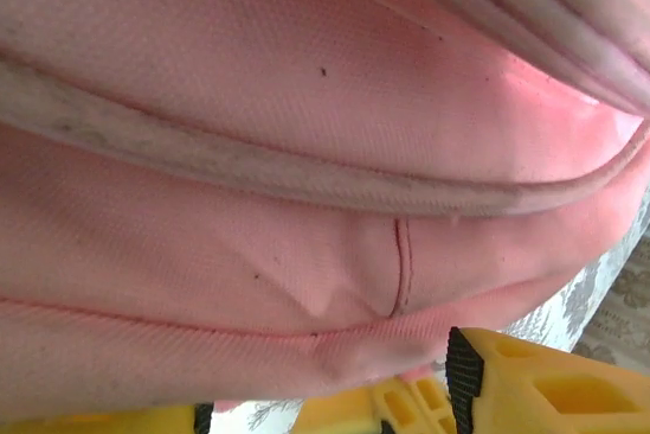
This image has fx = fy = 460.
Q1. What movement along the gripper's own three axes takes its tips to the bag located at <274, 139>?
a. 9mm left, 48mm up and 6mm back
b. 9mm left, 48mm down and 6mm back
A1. a

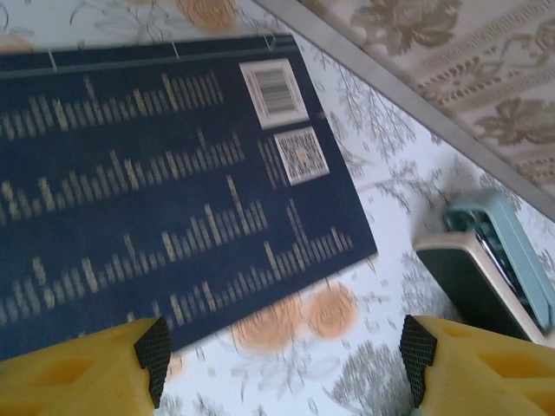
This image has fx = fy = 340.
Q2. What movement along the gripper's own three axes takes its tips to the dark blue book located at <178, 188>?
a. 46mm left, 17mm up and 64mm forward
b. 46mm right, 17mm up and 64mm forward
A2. a

